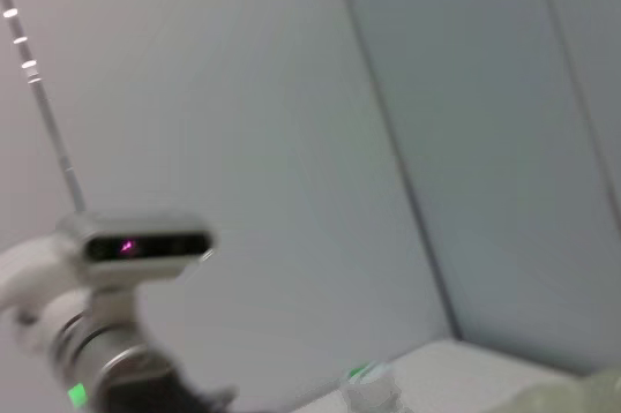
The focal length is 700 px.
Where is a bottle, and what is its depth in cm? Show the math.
Position in the image: (371, 391)
Edges: (341, 388), (398, 388)
Size in pixels = 398 - 341 = 57 px
True size ≈ 3.4 cm
Distance from the camera = focal length × true size / size in pixels = 700 × 3.4 / 57 = 41.8 cm
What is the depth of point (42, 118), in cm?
78.1
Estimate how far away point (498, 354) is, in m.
0.837
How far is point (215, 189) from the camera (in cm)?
85.1
